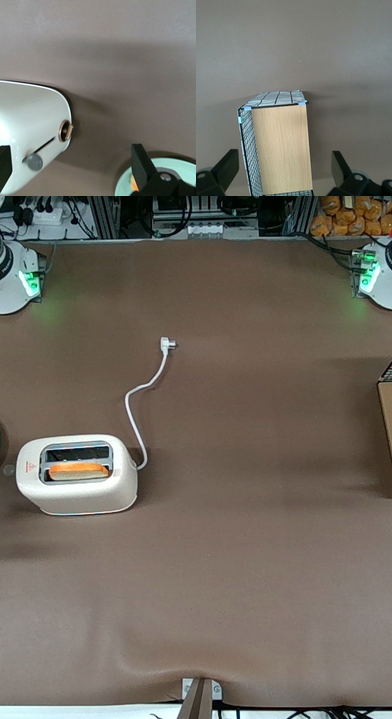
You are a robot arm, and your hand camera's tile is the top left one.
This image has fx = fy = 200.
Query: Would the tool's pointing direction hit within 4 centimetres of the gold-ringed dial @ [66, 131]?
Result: no
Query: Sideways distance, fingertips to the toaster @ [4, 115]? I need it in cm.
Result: 10.4 left
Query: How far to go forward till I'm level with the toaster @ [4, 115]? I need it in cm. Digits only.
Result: 12.4
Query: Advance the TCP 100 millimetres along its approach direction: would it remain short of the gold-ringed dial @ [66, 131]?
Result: yes
